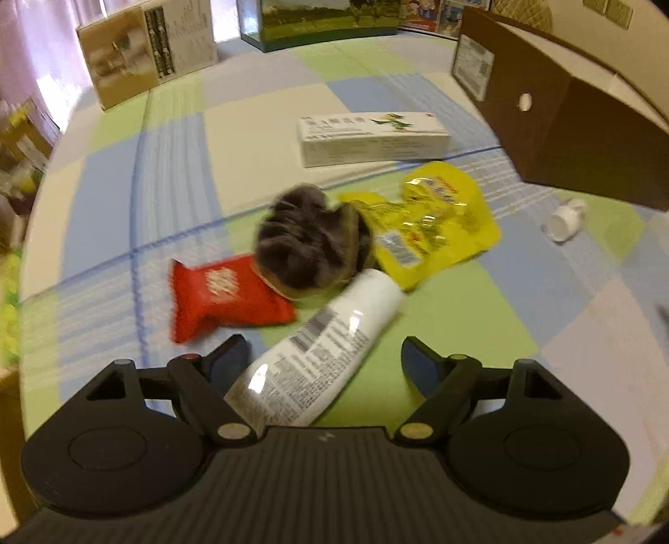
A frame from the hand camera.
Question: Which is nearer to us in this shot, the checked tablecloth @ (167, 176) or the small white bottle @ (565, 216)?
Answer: the small white bottle

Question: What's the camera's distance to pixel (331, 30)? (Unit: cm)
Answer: 40.7 centimeters

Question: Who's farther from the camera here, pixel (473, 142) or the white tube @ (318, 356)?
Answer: pixel (473, 142)

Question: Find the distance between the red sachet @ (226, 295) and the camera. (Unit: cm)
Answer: 15.5 centimeters

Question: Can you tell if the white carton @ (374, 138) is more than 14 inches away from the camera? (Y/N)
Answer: N

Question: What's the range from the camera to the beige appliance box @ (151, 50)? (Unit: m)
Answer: 0.288 meters

